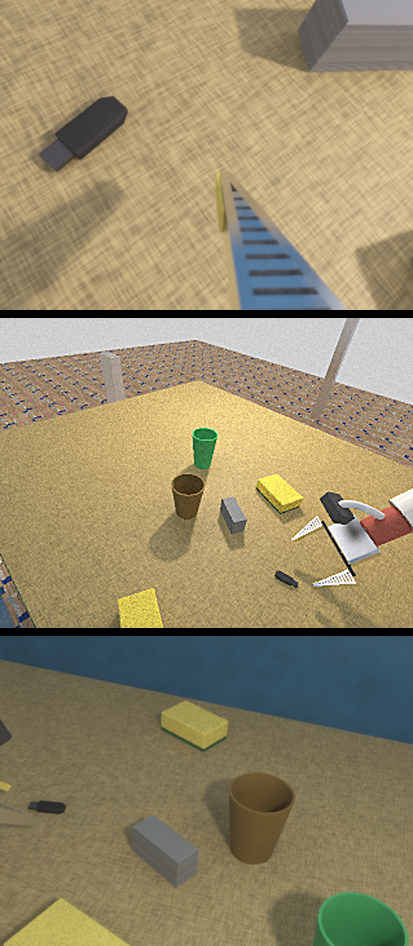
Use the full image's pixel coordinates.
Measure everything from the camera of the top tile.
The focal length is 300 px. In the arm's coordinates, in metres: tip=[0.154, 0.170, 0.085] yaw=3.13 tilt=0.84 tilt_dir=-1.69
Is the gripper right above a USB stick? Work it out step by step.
USB stick: at (85, 132)
Where the gripper would land if lowered straight down: (112, 200)
Gap right in the image ≈ -0.015 m
Gap up in the image ≈ 0.033 m
Image right, in the arm's axes = (cos(yaw), sin(yaw)) = (cos(3.13), sin(3.13)) = (-1.000, 0.012)
Image up, in the arm's axes = (-sin(yaw), cos(yaw)) = (-0.012, -1.000)
Move = gap right * image right + gap up * image up = -0.015 * (-1.000, 0.012) + 0.033 * (-0.012, -1.000) = (0.015, -0.033) m
New position = tip + move = (0.154, 0.170) + (0.015, -0.033) = (0.169, 0.137) m
Distance to move = sqrt(0.015^2 + (-0.033)^2) = 0.036 m
Lined up (within 0.02 m)? 0.036 >= 0.02, so no
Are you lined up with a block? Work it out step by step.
Block: at (358, 35)
Where the gripper would land if lowered straight down: (112, 200)
Gap right in the image ≈ 0.129 m
Gap up in the image ≈ 0.087 m
Image right, in the arm's axes = (cos(yaw), sin(yaw)) = (cos(3.13), sin(3.13)) = (-1.000, 0.012)
Image up, in the arm's axes = (-sin(yaw), cos(yaw)) = (-0.012, -1.000)
Move = gap right * image right + gap up * image up = 0.129 * (-1.000, 0.012) + 0.087 * (-0.012, -1.000) = (-0.130, -0.085) m
New position = tip + move = (0.154, 0.170) + (-0.130, -0.085) = (0.024, 0.085) m
Distance to move = sqrt((-0.130)^2 + (-0.085)^2) = 0.155 m
Lined up (within 0.02 m)? 0.155 >= 0.02, so no
